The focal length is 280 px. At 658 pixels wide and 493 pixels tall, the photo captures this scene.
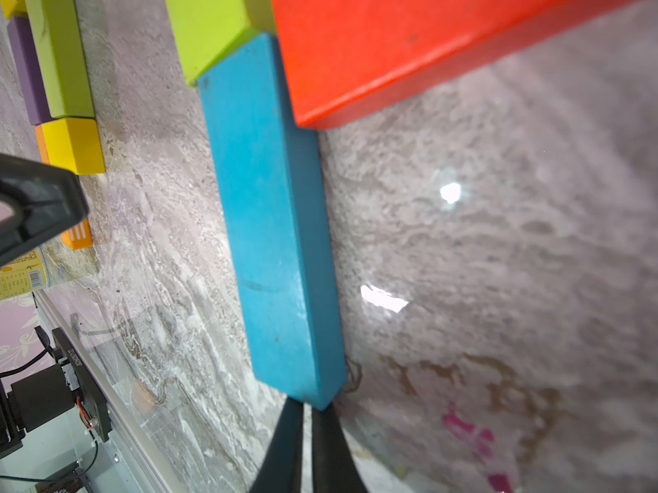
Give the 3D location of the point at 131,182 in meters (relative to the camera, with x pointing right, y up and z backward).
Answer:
(-0.112, 0.034, -0.147)

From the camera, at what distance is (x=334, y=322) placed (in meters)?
0.082

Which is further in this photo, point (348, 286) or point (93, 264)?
point (93, 264)

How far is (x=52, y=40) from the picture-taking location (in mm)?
133

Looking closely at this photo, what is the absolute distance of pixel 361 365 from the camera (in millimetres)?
85

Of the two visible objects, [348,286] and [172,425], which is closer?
[348,286]

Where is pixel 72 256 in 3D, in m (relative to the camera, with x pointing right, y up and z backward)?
(-0.265, -0.010, -0.263)

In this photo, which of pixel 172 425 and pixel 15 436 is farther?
pixel 15 436

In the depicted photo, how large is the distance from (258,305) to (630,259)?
79 mm

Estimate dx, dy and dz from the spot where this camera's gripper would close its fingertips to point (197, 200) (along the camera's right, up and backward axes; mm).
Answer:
(-49, 68, -18)

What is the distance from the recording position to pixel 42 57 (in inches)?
5.61

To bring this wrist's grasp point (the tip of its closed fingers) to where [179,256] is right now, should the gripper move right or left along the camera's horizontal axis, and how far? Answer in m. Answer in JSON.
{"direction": "left", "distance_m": 0.068}

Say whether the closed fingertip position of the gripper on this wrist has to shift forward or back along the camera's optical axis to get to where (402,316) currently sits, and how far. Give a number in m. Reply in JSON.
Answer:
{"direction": "back", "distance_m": 0.022}

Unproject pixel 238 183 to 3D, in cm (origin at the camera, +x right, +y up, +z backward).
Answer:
(-2.6, 1.6, -7.6)

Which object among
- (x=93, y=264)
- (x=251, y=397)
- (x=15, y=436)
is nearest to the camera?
(x=251, y=397)

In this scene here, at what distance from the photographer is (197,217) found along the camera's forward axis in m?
0.117

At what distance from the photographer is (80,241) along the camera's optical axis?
20.5cm

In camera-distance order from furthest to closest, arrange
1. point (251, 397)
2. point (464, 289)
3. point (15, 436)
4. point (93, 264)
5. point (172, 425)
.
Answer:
point (15, 436)
point (93, 264)
point (172, 425)
point (251, 397)
point (464, 289)

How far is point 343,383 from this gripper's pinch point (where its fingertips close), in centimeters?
1.9

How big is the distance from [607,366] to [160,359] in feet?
0.706

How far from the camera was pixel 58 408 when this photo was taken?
34.1cm

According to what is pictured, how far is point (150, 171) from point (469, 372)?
5.94 inches

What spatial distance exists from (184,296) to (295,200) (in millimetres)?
107

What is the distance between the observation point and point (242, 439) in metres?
0.140

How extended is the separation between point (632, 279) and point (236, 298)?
0.363 feet

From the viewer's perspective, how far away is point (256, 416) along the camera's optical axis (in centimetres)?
12.6

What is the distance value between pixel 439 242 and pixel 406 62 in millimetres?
35
